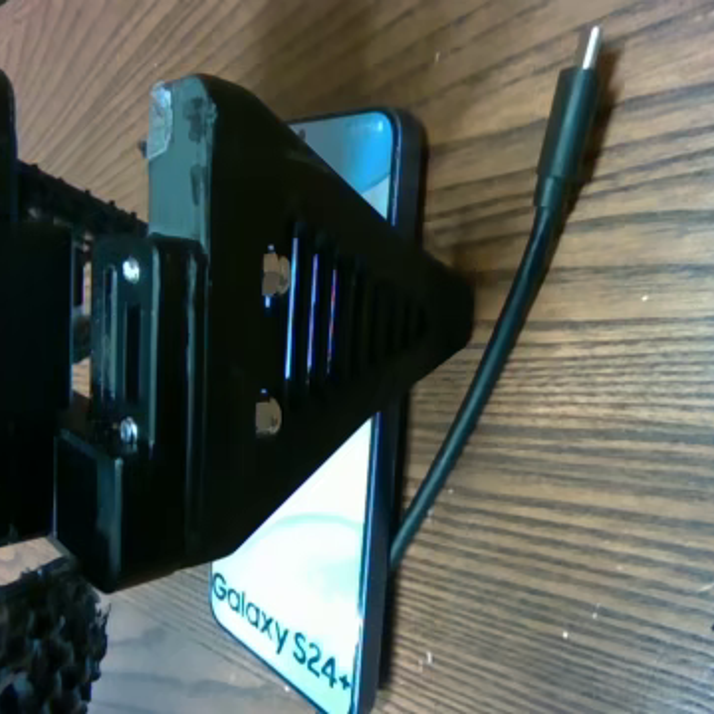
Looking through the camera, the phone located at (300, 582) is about 0.177 meters away.
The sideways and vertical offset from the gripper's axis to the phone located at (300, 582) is 0.035 meters to the left and 0.059 meters down.
